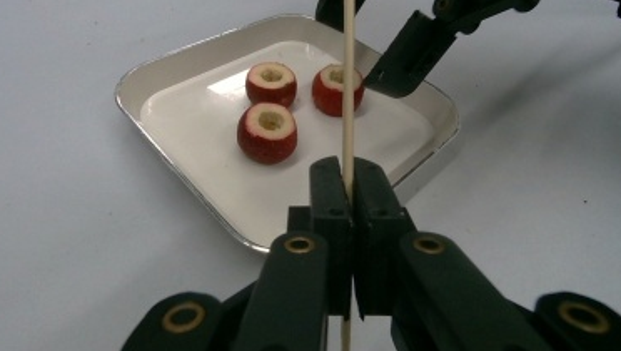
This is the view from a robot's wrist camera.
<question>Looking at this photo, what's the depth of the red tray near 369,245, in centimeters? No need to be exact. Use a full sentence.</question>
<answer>This image doesn't seem to have a red tray in it.</answer>
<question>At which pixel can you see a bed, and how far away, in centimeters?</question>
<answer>The camera can't see the bed from here.</answer>
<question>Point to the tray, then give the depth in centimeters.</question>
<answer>169,59, 21 cm</answer>
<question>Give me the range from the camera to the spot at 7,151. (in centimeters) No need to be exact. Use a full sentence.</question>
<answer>The estimated depth of the spot at 7,151 from the camera is 18 cm.</answer>
